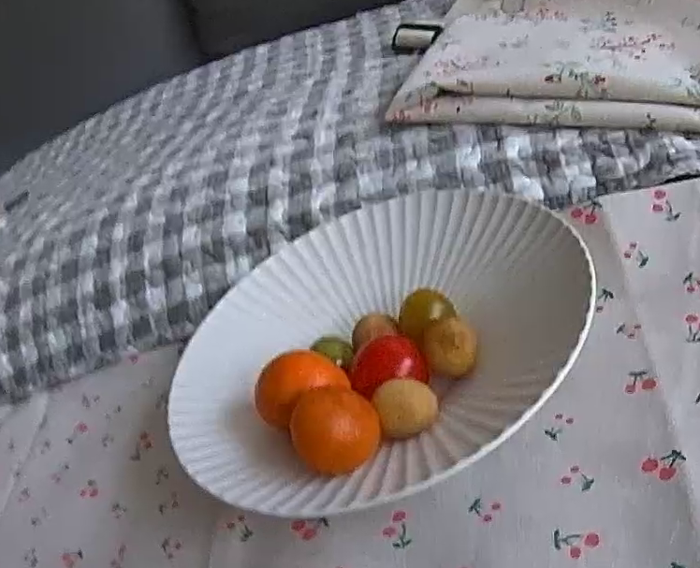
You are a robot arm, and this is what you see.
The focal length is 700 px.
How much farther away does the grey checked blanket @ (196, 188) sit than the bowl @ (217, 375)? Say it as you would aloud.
thirteen centimetres
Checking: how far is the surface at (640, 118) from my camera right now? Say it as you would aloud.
thirty-eight centimetres
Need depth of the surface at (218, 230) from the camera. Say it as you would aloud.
forty-six centimetres
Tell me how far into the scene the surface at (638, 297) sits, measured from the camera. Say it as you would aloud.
thirty-three centimetres
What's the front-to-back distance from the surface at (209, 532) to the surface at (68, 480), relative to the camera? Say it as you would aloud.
nine centimetres
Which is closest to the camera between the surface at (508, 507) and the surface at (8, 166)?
the surface at (508, 507)
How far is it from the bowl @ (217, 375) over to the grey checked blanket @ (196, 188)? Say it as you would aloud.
eighteen centimetres
